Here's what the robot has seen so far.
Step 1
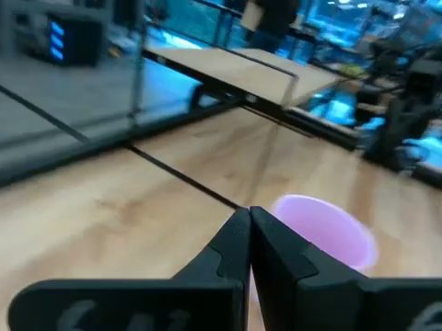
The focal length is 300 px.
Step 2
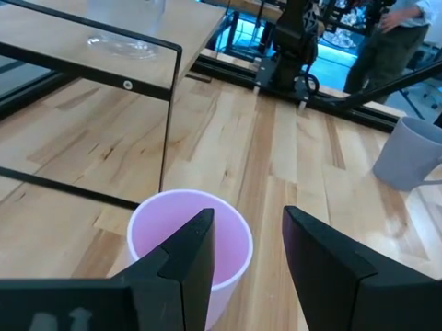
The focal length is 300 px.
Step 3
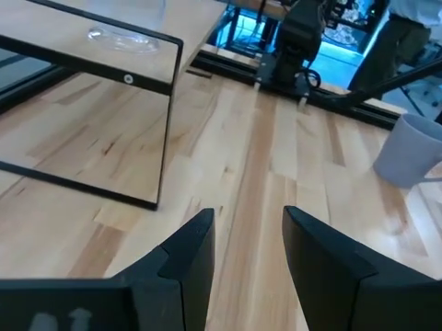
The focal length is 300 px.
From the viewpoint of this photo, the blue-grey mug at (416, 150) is 45.3 cm away.
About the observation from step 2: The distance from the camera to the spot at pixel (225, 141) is 48.9 cm.
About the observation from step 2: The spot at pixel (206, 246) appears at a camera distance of 8.1 cm.
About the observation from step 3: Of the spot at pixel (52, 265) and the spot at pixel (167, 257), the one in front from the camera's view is the spot at pixel (167, 257).
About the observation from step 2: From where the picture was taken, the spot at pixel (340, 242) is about 7.5 cm away.
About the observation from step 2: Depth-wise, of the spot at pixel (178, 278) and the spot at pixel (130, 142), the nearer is the spot at pixel (178, 278).
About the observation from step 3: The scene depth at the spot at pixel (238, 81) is 68.7 cm.
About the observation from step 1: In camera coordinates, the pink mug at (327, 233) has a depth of 28.6 cm.
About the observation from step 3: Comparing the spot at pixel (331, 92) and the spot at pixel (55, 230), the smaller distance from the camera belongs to the spot at pixel (55, 230).
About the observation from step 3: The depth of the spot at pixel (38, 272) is 24.7 cm.
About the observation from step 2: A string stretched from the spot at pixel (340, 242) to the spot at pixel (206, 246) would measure 3.5 cm.
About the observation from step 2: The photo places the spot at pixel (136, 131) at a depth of 44.9 cm.
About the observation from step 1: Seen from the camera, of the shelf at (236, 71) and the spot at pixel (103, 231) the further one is the shelf at (236, 71).
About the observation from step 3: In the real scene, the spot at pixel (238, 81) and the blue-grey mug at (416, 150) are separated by 38.8 cm, point to point.
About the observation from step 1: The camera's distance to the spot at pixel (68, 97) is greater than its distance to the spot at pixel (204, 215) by 211.6 cm.
